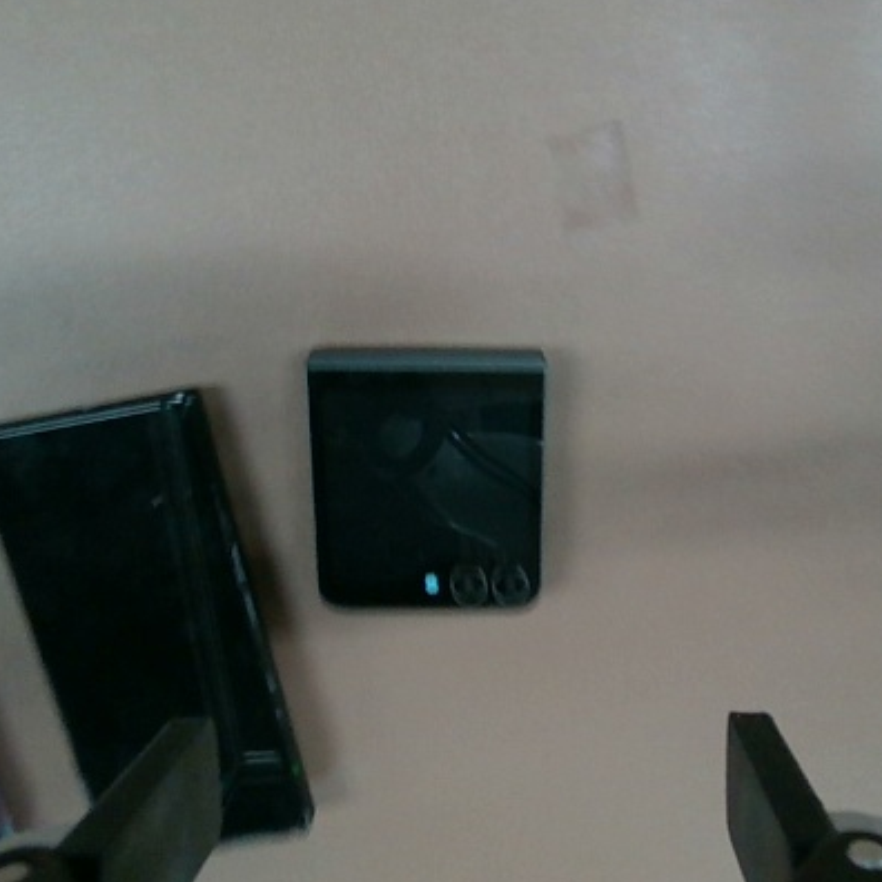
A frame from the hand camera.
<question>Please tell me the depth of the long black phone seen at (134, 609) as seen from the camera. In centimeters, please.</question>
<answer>The depth is 27.4 centimeters.</answer>
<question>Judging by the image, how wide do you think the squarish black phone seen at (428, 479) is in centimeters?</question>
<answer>The squarish black phone seen at (428, 479): about 7.1 centimeters.</answer>
